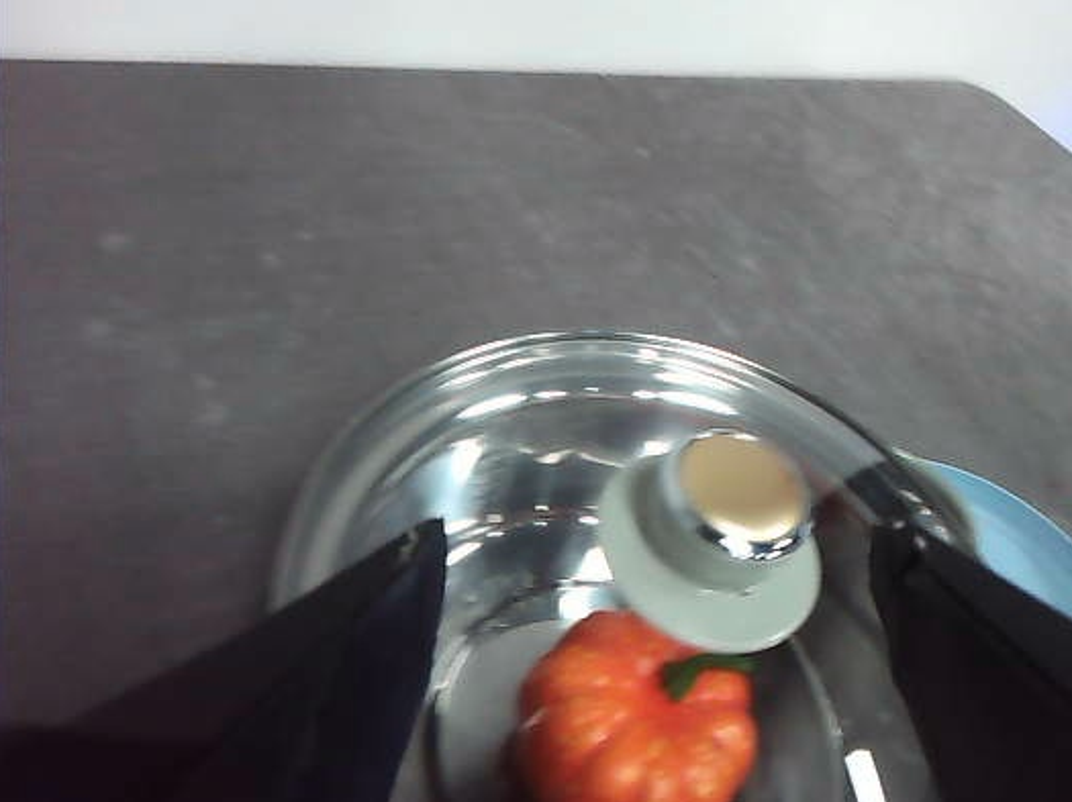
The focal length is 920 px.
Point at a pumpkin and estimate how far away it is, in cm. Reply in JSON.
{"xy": [638, 733], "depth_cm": 28.3}
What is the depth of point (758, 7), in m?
0.906
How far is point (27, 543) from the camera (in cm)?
39.2
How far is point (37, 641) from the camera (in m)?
0.364
